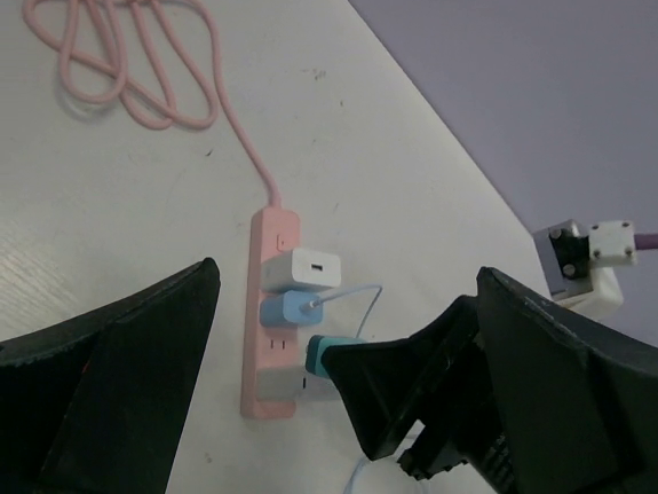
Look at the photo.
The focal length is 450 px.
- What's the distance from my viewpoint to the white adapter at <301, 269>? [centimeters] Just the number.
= 39.2
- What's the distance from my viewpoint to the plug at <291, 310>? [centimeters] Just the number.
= 38.9
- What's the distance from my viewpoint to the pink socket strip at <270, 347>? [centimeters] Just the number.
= 41.5
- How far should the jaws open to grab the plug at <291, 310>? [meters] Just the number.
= 0.031
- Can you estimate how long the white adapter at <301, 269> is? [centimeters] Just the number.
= 7.4
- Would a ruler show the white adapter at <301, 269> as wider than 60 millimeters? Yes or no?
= no
